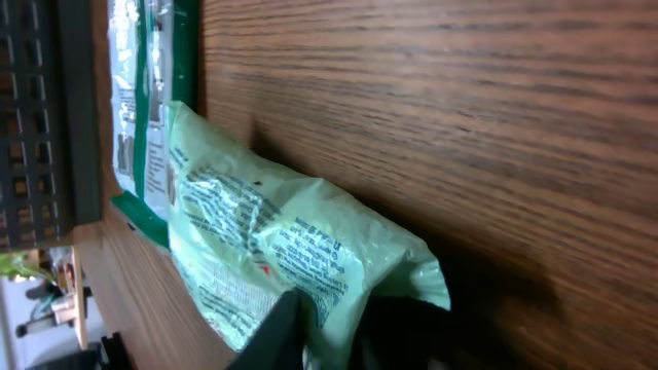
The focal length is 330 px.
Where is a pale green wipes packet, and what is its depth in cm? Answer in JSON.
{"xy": [272, 232], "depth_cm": 9.2}
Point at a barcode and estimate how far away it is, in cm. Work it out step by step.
Position in the image: (126, 140)
Endpoints: (124, 172), (126, 135)
Size in pixels = sqrt((126 - 124)**2 + (172 - 135)**2) = 37 px
Real size ~ 2.8 cm
Distance from the camera = focal length * real size / size in pixels = 330 * 2.8 / 37 = 25.0 cm
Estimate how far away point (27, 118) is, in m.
0.355
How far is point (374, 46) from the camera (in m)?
0.094
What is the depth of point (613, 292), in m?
0.061
